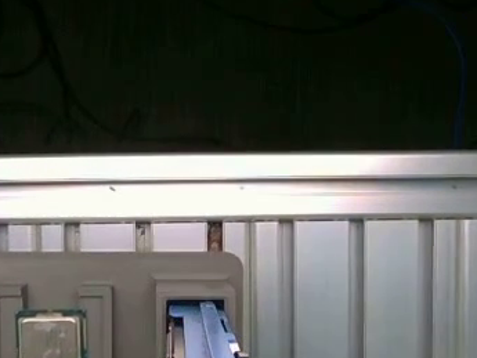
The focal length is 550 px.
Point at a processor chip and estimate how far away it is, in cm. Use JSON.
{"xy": [49, 336], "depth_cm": 28.6}
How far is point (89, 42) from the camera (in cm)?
112.3
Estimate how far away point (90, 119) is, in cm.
112.8
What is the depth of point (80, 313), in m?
0.289
